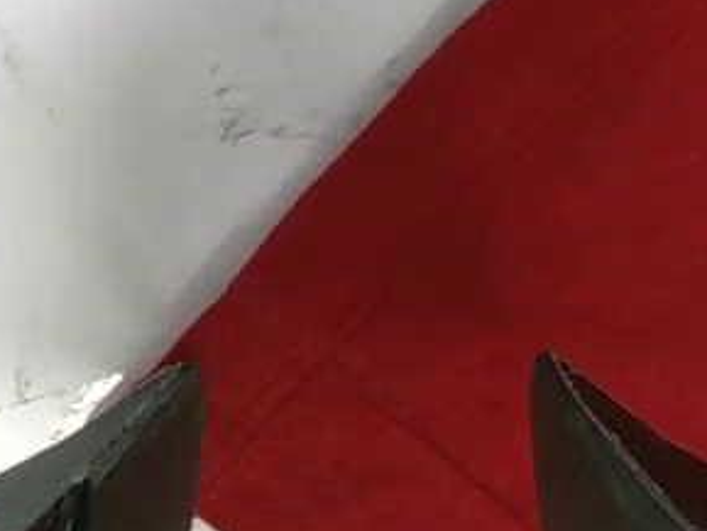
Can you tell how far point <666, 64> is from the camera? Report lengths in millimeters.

147 millimeters.

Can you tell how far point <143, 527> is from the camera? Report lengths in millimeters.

112 millimeters.

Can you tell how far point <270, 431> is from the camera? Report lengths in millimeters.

162 millimeters.

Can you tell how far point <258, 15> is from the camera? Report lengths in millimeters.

133 millimeters.

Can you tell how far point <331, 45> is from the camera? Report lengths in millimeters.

136 millimeters.

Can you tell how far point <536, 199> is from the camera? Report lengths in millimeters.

152 millimeters.

